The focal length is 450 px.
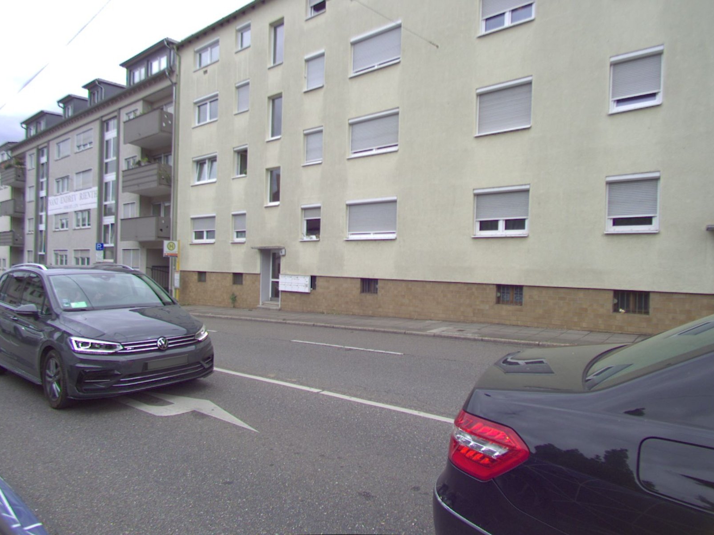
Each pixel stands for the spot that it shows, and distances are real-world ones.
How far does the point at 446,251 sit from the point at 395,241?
190 centimetres

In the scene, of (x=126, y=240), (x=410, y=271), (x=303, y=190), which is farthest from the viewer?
(x=126, y=240)

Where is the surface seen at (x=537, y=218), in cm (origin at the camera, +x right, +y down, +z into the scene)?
(486, -129, 1209)

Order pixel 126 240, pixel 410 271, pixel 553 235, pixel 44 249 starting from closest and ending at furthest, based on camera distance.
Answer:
pixel 553 235 → pixel 410 271 → pixel 126 240 → pixel 44 249

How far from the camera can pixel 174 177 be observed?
77.9ft

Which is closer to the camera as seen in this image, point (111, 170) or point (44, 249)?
point (111, 170)

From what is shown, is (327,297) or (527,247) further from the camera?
(327,297)

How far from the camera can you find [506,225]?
12835 mm

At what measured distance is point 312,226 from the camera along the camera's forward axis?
18515mm

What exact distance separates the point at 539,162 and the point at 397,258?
5.13 meters

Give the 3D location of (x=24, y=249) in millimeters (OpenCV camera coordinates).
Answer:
(-31210, -1631, 41272)

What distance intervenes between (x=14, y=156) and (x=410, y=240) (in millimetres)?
44193

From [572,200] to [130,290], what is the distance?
10432 millimetres

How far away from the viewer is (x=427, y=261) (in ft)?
46.4

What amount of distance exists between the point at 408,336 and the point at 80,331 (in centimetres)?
827

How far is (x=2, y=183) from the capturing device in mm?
44577

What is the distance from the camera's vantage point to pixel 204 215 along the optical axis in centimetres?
2186

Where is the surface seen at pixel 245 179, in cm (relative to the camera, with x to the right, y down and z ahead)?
(-502, -383, 1990)

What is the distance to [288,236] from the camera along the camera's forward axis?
59.4ft

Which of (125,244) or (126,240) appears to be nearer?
(126,240)

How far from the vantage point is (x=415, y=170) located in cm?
1440

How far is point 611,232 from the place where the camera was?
11.0m

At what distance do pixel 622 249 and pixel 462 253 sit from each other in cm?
413
